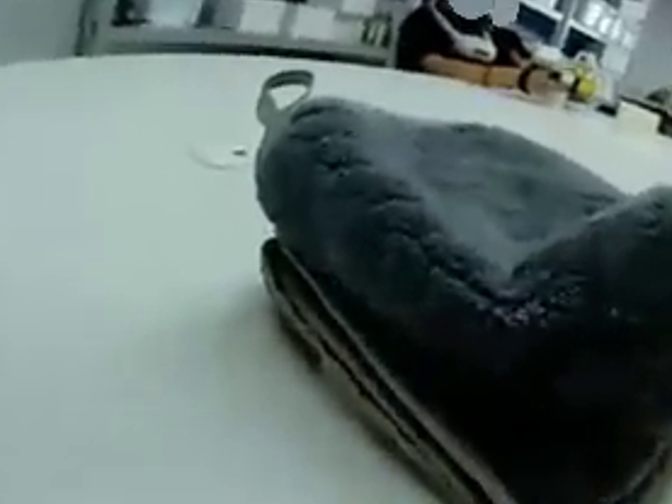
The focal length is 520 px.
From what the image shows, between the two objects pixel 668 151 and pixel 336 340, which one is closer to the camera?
pixel 336 340

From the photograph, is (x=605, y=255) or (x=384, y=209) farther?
(x=384, y=209)

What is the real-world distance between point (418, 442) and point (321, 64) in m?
1.017

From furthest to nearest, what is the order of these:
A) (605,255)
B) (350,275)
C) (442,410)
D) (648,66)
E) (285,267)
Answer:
1. (648,66)
2. (285,267)
3. (350,275)
4. (442,410)
5. (605,255)

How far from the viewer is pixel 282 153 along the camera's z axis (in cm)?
17.4

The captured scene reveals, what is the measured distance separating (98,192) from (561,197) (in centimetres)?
26.0

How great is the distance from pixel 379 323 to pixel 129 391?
87 mm

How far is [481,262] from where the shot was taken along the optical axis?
0.125m

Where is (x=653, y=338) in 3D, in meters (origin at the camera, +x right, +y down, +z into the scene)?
(0.072, 0.019, 0.100)

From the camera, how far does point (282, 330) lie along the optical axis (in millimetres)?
201

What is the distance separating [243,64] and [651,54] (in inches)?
222.61

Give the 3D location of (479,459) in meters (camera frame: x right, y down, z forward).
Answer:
(0.034, 0.053, 0.120)

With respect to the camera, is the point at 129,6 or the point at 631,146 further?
the point at 129,6

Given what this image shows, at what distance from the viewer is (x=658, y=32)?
467.1 centimetres

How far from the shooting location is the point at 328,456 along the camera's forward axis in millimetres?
146

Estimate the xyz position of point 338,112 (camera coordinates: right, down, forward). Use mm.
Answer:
(-1, -48, 177)

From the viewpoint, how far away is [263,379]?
0.174m

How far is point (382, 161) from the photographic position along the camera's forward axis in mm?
162

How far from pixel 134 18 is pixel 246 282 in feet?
6.969

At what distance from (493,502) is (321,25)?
8.066 ft

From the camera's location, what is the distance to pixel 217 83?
65.8 cm

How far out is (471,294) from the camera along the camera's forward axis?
118 millimetres

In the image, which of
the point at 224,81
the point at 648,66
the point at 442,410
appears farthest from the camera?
the point at 648,66
